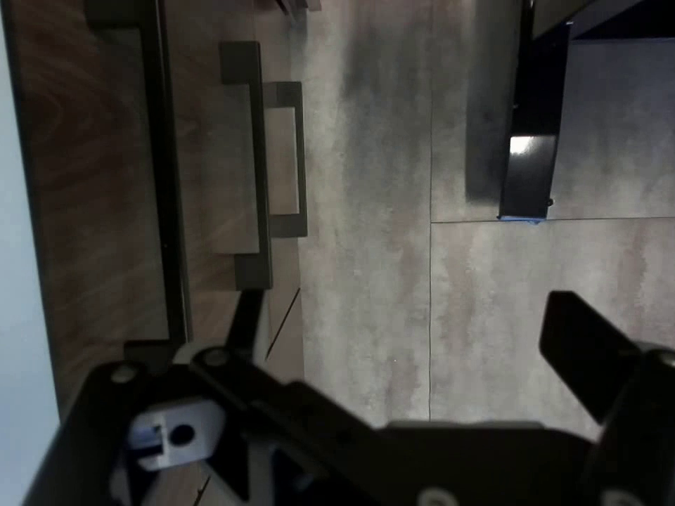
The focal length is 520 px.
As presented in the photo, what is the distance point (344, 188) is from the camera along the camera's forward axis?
0.977 meters

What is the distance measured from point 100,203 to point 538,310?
91.5cm

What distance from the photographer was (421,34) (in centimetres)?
92.3

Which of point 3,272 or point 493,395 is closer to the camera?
point 3,272

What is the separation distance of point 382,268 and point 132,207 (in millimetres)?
762

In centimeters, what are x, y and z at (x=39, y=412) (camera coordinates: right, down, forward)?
(-9.9, 5.3, 16.5)

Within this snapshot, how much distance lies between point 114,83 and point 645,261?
3.231 ft

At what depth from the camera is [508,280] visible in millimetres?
989

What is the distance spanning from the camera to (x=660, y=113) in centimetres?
91.5

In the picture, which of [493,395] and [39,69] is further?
[493,395]

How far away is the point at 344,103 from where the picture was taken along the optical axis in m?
0.951

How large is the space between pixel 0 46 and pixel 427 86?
86.3 cm

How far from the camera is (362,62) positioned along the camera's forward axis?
3.075ft

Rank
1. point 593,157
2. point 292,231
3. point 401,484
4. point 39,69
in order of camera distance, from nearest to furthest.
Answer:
1. point 401,484
2. point 39,69
3. point 292,231
4. point 593,157

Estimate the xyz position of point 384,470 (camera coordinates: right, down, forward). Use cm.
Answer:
(0.7, 3.1, 7.4)

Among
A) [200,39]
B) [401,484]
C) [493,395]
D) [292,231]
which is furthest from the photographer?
[493,395]

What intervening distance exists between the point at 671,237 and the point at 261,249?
823 millimetres

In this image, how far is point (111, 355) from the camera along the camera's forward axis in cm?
24.0

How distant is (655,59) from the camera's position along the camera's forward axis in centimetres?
89.7

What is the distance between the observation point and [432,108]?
3.095 feet

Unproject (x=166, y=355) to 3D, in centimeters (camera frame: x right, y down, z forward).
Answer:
(-8.6, 5.2, 25.5)

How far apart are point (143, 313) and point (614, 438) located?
23.9 cm

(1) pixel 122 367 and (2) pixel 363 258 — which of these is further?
(2) pixel 363 258
